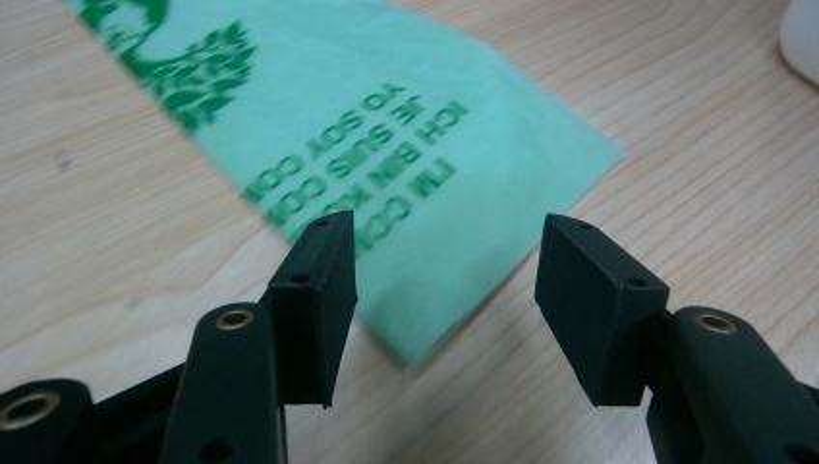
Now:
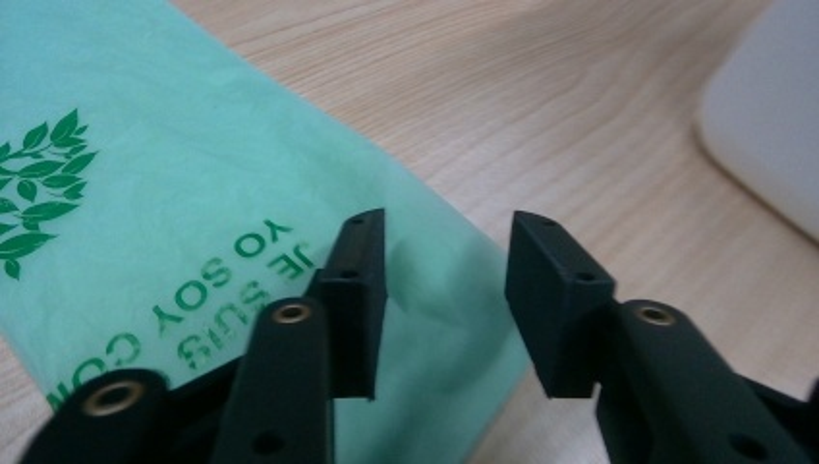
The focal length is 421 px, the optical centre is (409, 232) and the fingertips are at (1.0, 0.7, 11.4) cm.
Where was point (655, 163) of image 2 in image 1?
[737, 72]
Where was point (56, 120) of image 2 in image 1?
[226, 27]
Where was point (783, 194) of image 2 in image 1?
out of view
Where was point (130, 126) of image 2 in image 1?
[279, 29]
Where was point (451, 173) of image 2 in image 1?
[556, 78]
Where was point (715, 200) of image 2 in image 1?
[795, 101]
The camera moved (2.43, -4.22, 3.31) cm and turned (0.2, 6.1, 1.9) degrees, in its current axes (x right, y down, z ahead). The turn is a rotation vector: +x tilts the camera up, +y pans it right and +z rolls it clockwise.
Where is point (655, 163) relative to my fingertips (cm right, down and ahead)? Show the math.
Same point in image 1: (737, 72)
Lens distortion: small
Without the rotation = (737, 72) rotated by (-0.2, -6.1, -1.9) degrees = (665, 76)
Shift in y = 76 - 163 = -87 px
Pixels from centre = 76 - 232 = -156 px
Depth = (focal length × move down - pixels from centre × move ahead) / shift = (421 × (-4.22) - (-156) × 3.31) / (-87) = (-1776.62 - (-516.36)) / (-87) = -1260.26 / (-87) = 14.5 cm
Right of the camera = (x - centre x) × depth / focal length = (655 - 409) × 14.5 / 421 = 8.5 cm
Down from the camera = (y - centre y) × depth / focal length = (163 - 232) × 14.5 / 421 = -2.4 cm
Offset = (right, down, depth) - fingertips = (8.5, -2.4, 14.5) - (1.0, 0.7, 11.4) = (7.5, -3.1, 3.1) cm
Between the fingers? no
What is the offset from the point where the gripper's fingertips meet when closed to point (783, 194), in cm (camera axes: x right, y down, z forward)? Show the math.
Same point in image 1: out of view, so can't triangulate
Depth by eye ≈ 12.3 cm
Right of the camera = (x - centre x) × depth / focal length = (783 - 409) × 12.3 / 421 = 10.9 cm
Down from the camera = (y - centre y) × depth / focal length = (194 - 232) × 12.3 / 421 = -1.1 cm
Offset = (right, down, depth) - fingertips = (10.9, -1.1, 12.3) - (1.0, 0.7, 11.4) = (9.9, -1.8, 0.9) cm
Between the fingers? no
